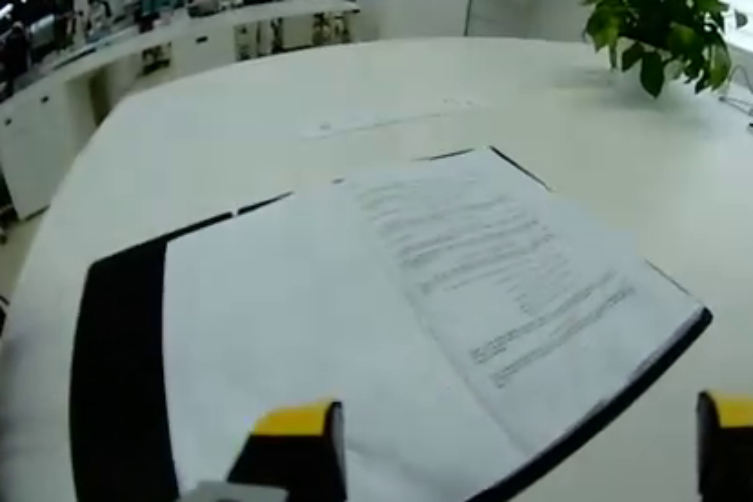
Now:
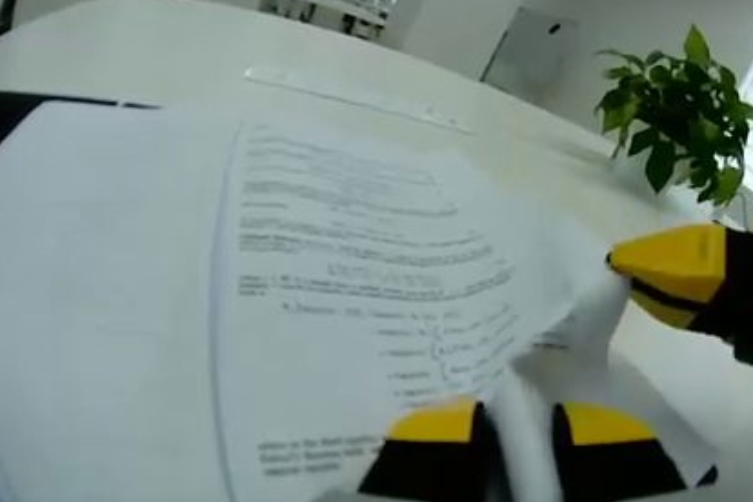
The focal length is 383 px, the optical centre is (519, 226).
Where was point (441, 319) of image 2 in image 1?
[524, 265]
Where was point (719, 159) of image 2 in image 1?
[704, 51]
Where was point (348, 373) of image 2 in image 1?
[491, 309]
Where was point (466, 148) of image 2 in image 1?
[490, 125]
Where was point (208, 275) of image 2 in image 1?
[397, 292]
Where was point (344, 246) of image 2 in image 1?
[456, 244]
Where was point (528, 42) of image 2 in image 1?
out of view
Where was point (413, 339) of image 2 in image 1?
[514, 281]
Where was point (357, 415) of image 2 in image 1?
[503, 326]
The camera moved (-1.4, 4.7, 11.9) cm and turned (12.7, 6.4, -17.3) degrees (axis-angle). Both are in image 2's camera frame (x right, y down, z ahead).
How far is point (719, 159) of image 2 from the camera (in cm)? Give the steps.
Match in image 1: (704, 51)
Lens distortion: too large to triangulate
Estimated depth ≈ 73.1 cm
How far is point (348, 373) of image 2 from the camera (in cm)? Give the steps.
Match in image 1: (491, 309)
Lens distortion: too large to triangulate
Estimated depth ≈ 10.7 cm
